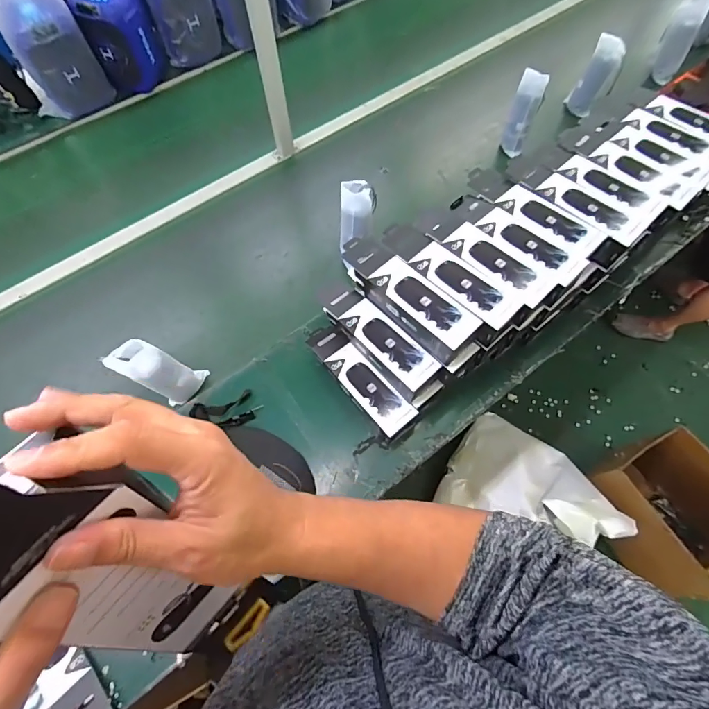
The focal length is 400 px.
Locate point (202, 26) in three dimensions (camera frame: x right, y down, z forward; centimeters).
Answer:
(-51.1, -110.7, 133.3)

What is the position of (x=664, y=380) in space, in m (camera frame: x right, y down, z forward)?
(1.291, 0.107, 1.686)

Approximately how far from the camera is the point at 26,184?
1.201 metres

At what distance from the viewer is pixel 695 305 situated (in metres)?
1.562

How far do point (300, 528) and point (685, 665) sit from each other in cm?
21.0

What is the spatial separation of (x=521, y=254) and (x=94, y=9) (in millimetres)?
1381

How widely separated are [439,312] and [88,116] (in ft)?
4.579

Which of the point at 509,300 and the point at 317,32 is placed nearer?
the point at 509,300

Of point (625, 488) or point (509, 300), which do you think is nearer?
point (509, 300)

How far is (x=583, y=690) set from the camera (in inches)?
7.97

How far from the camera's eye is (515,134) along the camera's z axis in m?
1.140

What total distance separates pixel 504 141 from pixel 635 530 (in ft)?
3.861

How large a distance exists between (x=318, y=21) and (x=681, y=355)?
2.012 meters

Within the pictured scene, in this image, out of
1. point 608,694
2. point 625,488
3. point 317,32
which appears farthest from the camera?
point 317,32

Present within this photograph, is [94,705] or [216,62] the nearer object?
[94,705]

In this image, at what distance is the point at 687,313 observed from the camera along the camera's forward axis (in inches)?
62.17

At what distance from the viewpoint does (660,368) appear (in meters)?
1.690

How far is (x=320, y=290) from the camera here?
99.9 cm

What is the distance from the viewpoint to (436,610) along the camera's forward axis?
0.967 ft

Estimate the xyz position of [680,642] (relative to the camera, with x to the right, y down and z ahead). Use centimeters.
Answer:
(16.9, 14.9, 21.3)

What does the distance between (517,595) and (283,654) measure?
0.229 meters

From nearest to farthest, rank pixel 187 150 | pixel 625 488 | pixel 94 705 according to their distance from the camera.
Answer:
pixel 94 705 → pixel 625 488 → pixel 187 150

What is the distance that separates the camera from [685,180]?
0.805 m
